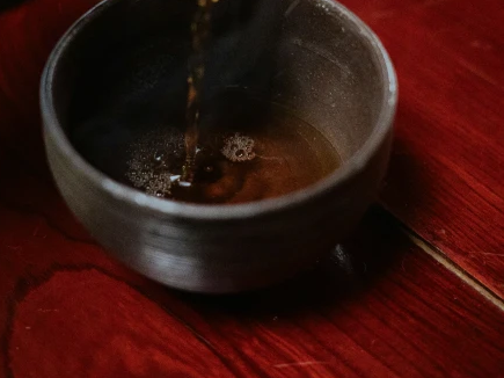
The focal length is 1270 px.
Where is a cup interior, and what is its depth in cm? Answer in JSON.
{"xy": [238, 59], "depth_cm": 33.5}
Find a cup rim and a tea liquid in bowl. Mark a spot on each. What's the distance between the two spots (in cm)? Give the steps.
Cup rim: pixel (220, 210), depth: about 24.9 cm
Tea liquid in bowl: pixel (207, 133), depth: about 33.5 cm
Difference in the image plane: about 1.0 cm
Depth difference = 33.5 - 24.9 = 8.6 cm
Straight-line distance = sqrt(difference in the image plane^2 + depth difference^2) = sqrt(1.0^2 + 8.6^2) = 8.7 cm
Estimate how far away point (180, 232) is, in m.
0.253
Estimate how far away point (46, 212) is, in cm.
30.3
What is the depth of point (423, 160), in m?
0.316
